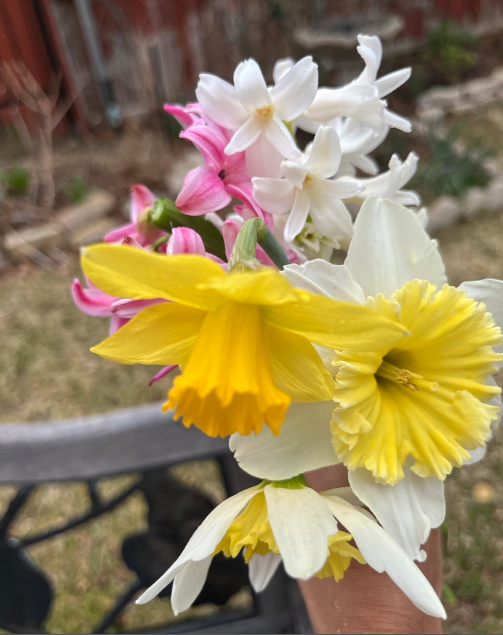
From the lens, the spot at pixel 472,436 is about 24 centimeters away.
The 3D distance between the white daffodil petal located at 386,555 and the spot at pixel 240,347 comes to 7 centimeters.
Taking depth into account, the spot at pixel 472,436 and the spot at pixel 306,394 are 5 centimeters apart.
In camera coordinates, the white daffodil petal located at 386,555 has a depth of 22 centimeters.
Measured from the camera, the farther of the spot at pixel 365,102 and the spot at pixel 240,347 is the spot at pixel 365,102.
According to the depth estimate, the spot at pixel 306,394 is 23 centimeters from the camera.
